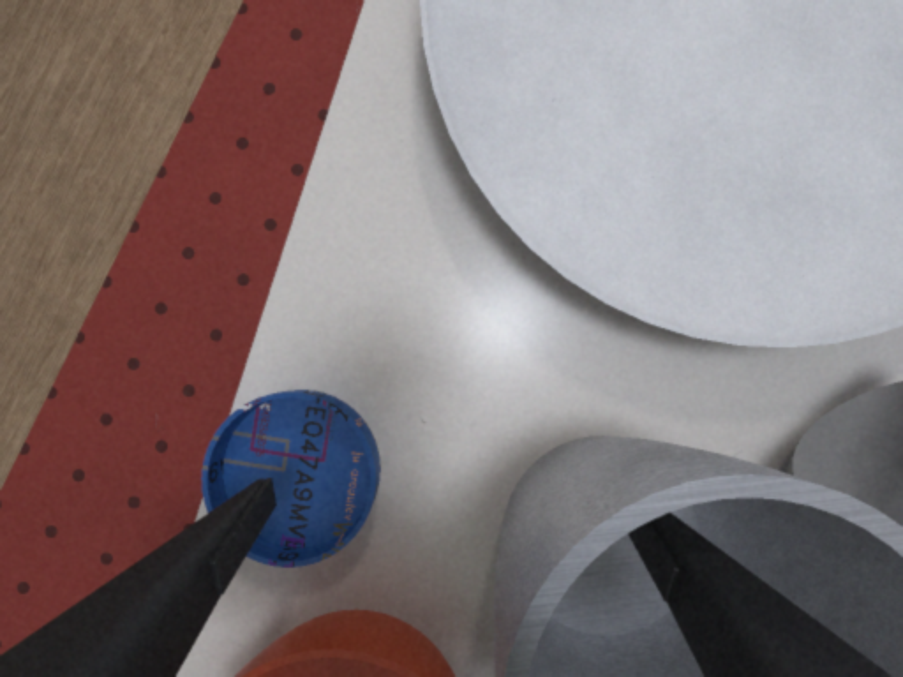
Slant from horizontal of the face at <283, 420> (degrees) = 0
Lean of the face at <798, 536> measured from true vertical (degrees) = 7
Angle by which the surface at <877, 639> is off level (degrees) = 86
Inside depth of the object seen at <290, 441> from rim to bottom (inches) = 0.4
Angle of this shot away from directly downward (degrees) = 1
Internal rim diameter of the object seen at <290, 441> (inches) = 2.3
